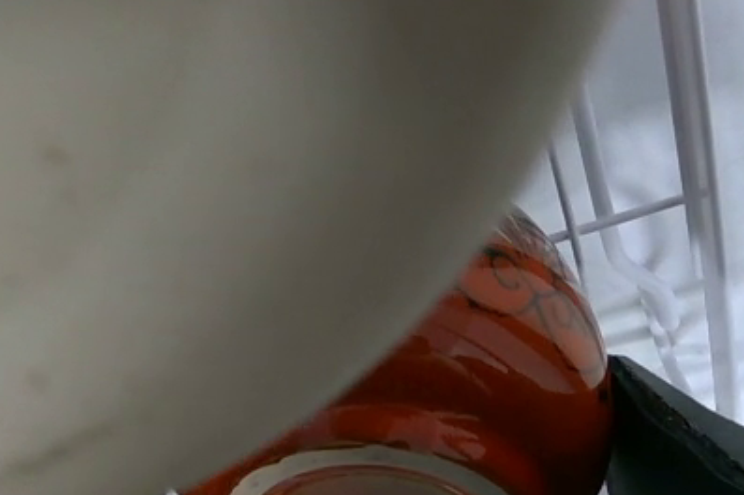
The small red-orange ceramic mug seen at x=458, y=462, left of the hand or right of it?
[a] left
[b] right
[b] right
